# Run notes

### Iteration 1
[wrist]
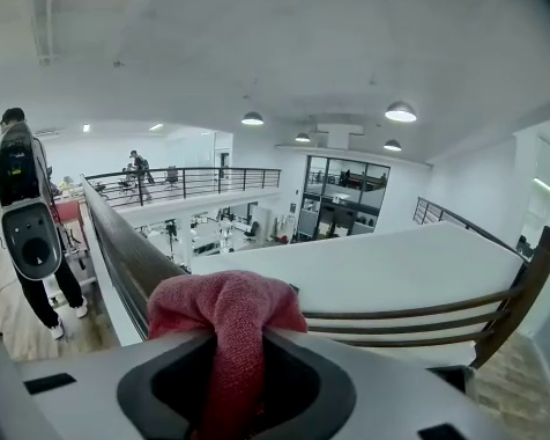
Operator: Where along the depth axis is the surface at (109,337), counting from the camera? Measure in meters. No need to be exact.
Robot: 0.8 m
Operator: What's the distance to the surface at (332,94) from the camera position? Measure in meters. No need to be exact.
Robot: 5.0 m
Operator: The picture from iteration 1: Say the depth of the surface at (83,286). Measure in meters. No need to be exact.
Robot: 1.1 m
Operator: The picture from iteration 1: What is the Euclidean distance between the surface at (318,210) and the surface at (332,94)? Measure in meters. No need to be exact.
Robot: 5.7 m

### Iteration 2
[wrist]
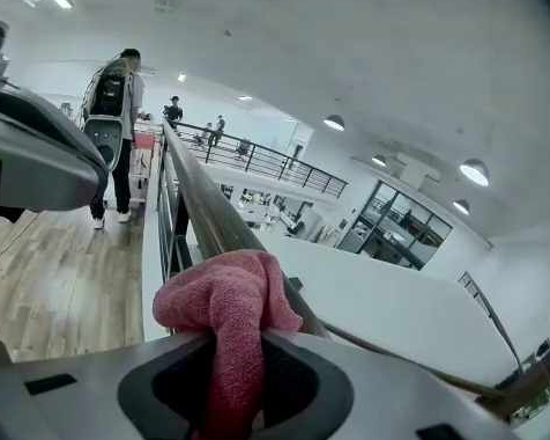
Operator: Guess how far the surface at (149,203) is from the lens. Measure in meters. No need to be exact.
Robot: 2.0 m

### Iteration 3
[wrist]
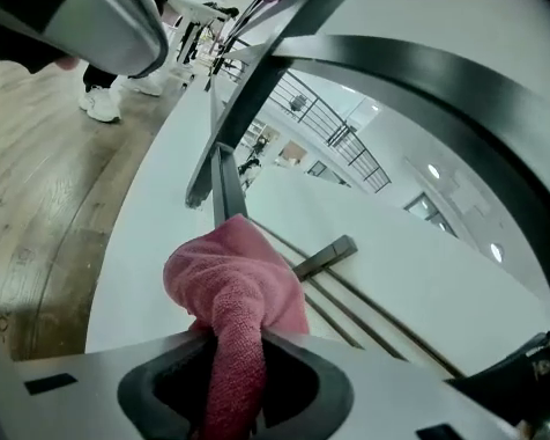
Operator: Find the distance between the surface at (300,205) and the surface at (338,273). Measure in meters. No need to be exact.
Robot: 1.1 m
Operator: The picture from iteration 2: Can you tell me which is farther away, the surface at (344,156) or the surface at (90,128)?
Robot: the surface at (344,156)
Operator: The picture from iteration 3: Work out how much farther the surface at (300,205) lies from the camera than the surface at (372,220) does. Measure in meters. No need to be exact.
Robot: 0.8 m

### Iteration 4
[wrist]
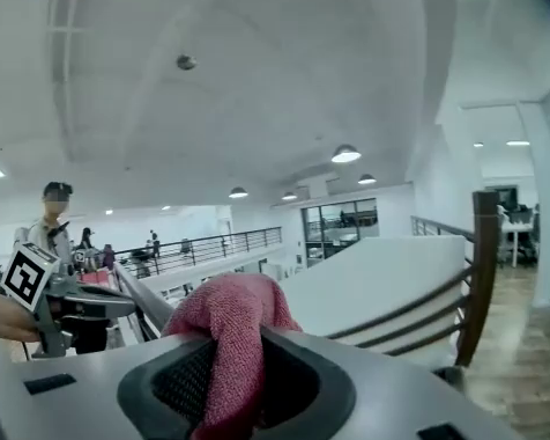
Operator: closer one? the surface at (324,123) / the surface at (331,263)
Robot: the surface at (331,263)
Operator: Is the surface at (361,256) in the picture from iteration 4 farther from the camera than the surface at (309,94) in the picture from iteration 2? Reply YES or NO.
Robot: NO
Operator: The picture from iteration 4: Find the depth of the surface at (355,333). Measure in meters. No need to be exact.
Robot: 1.5 m
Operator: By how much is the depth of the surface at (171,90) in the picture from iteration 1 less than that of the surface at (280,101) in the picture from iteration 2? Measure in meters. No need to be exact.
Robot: 1.6 m
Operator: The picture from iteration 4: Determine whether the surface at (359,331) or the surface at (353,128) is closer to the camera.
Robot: the surface at (359,331)
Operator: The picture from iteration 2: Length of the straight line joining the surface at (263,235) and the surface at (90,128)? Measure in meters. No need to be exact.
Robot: 2.6 m
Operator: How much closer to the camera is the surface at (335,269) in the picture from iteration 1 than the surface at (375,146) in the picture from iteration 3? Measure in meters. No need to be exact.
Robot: 5.1 m
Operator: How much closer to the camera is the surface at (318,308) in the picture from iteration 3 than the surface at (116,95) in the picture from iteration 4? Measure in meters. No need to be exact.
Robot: 0.4 m
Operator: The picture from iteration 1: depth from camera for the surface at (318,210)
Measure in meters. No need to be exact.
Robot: 9.6 m
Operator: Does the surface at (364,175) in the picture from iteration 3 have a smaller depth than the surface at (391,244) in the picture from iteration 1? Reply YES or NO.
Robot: NO
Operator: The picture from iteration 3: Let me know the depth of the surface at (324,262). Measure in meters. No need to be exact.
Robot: 1.8 m
